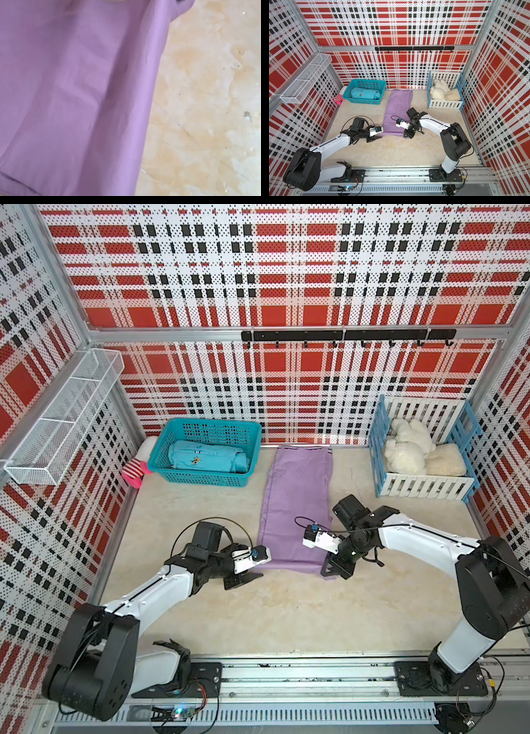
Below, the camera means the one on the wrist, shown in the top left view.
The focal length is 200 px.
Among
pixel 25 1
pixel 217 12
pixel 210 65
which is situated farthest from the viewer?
pixel 25 1

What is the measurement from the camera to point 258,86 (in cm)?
20.9

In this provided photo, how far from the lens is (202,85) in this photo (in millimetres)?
214

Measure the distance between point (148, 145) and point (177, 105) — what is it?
0.155 feet

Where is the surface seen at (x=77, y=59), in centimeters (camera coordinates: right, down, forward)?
(-6.4, -4.4, 23.7)

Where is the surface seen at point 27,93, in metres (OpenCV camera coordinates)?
(-0.124, -0.005, 0.227)

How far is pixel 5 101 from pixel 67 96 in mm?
81

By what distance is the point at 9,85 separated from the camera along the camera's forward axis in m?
0.235

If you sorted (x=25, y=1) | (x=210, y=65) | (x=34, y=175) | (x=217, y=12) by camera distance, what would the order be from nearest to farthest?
1. (x=34, y=175)
2. (x=210, y=65)
3. (x=217, y=12)
4. (x=25, y=1)

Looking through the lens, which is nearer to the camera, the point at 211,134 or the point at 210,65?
the point at 211,134

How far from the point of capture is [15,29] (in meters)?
0.271

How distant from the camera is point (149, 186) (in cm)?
18.1

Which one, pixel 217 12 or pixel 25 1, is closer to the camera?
pixel 217 12

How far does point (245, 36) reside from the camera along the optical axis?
0.232m

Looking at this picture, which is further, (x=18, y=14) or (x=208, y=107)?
(x=18, y=14)

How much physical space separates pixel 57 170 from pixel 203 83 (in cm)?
16.6

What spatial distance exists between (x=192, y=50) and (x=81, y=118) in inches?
5.44

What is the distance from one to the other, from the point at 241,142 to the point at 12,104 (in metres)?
0.238

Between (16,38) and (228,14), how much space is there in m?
0.268

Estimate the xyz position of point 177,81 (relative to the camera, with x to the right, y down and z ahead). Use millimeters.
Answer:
(47, -16, 219)

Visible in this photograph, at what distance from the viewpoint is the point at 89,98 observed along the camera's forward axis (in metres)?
0.217

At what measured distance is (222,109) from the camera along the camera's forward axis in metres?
0.202

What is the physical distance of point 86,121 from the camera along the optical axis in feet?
0.681
